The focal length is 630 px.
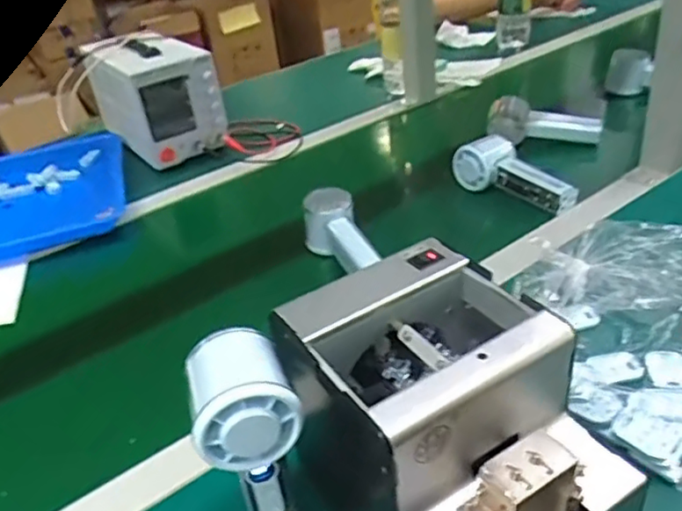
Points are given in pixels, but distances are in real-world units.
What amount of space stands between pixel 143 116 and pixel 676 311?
698 mm

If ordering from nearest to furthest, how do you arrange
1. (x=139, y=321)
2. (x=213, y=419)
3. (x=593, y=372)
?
(x=213, y=419)
(x=593, y=372)
(x=139, y=321)

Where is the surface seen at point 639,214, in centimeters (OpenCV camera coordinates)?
(34.9, -4.8, 73.8)

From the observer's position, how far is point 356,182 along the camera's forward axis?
1.106m

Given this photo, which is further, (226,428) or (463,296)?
(463,296)

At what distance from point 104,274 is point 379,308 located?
20.57 inches

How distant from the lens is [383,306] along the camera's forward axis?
1.217 ft

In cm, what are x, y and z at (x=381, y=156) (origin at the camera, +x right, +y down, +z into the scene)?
(7.1, -17.2, 109.3)

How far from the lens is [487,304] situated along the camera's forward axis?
15.04 inches

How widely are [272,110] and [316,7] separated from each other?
1.139 meters

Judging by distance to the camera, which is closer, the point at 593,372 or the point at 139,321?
the point at 593,372

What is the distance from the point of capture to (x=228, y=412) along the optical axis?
1.038ft

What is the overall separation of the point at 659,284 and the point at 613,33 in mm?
965

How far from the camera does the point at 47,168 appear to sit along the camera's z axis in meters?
0.934

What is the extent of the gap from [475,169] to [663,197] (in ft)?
0.706

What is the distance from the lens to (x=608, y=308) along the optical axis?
548mm

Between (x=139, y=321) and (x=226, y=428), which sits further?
(x=139, y=321)

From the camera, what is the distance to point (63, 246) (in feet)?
2.459

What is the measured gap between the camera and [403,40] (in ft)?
3.127

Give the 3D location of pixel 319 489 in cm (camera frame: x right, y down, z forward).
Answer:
(-1.4, 15.2, 40.8)

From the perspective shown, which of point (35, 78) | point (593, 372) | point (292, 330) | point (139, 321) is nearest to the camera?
point (292, 330)

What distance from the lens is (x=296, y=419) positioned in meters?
0.331

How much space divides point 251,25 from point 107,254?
6.917ft
